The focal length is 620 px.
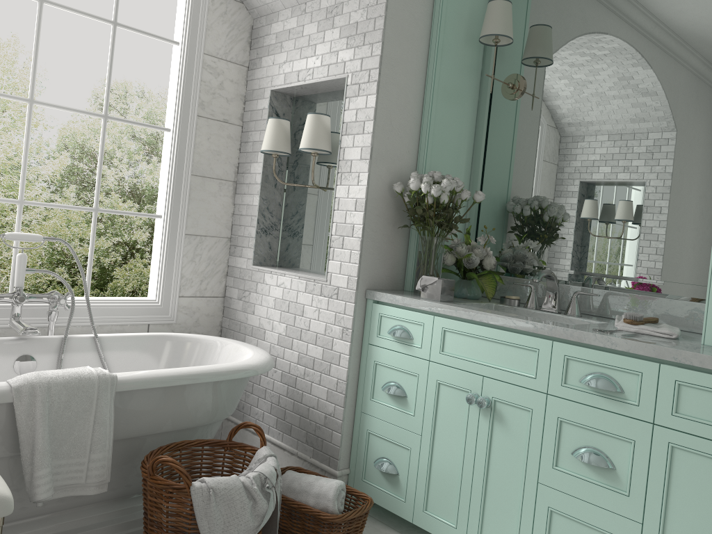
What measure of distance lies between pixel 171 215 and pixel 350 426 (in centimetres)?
164

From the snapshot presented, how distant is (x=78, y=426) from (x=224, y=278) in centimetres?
177

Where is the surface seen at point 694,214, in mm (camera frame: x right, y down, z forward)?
(1512, -119, 2753)

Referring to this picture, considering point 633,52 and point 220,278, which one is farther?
point 220,278

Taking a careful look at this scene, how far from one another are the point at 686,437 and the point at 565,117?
69.2 inches

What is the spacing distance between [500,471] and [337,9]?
249 centimetres

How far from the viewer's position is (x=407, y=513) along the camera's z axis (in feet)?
9.47

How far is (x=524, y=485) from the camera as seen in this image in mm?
2473

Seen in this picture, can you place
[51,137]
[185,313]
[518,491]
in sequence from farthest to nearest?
[51,137], [185,313], [518,491]

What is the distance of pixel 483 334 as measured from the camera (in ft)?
8.71

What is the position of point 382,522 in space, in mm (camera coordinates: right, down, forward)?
(130, 1406, 3078)

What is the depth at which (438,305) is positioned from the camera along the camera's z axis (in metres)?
2.84

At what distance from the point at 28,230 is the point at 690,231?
7.63 m

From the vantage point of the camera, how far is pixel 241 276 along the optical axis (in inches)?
153

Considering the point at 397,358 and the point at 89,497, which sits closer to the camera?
the point at 89,497

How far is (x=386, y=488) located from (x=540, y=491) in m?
0.85

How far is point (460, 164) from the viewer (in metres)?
3.56

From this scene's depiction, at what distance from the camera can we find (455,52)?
11.3 ft

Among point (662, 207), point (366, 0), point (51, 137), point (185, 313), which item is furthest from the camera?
point (51, 137)

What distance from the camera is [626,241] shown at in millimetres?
2960

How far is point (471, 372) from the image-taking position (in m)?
2.69

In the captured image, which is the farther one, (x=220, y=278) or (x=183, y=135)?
(x=220, y=278)

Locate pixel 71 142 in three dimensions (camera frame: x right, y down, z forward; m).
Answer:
(-3.75, -1.31, 8.14)
